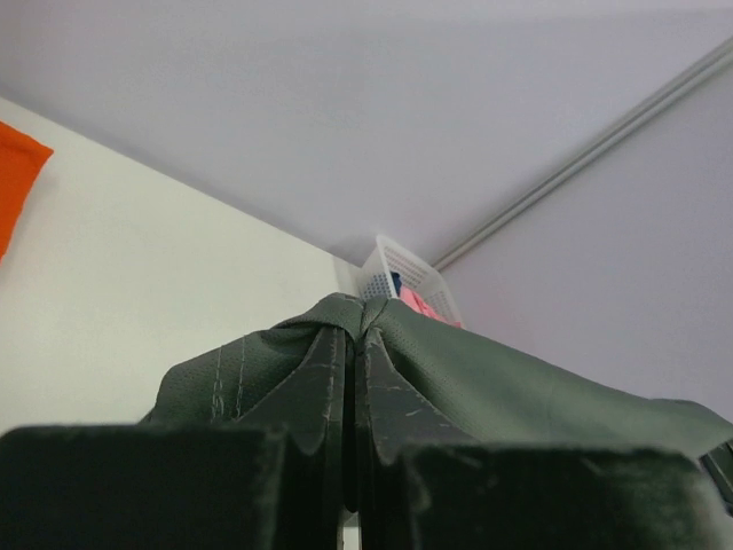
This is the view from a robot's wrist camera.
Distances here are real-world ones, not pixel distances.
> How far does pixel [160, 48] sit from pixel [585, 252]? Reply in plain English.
The distance separating pixel [585, 252] and pixel [160, 48] is roughly 84.5 centimetres.
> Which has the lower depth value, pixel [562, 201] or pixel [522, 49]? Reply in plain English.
Of the two, pixel [562, 201] and pixel [522, 49], the one nearest the camera is pixel [522, 49].
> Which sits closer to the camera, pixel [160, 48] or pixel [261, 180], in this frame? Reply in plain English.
Between pixel [160, 48] and pixel [261, 180], the lens is nearest to pixel [160, 48].
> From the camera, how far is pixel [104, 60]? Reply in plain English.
Pixel [104, 60] appears at a camera distance of 66.5 centimetres.
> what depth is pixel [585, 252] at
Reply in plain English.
Looking through the camera, pixel [585, 252] is about 100.9 centimetres away.
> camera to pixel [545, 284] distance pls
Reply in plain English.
From the lens, pixel [545, 284] is about 104.6 centimetres away.
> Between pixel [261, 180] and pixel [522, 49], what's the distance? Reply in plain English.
Going straight from pixel [261, 180] to pixel [522, 49] covers 49.9 centimetres.
